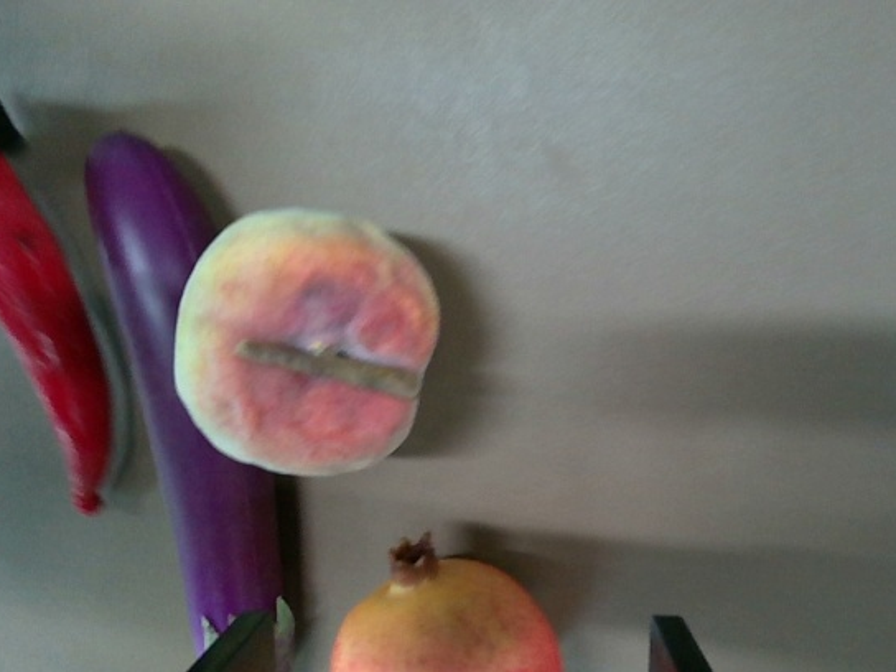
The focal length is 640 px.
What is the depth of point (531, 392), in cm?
22.2
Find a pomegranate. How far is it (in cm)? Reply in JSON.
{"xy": [445, 659], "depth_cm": 18.6}
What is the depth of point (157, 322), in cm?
21.3
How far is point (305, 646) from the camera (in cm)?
27.9
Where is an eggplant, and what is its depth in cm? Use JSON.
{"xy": [152, 226], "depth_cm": 21.1}
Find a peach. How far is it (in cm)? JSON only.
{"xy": [310, 320], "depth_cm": 16.8}
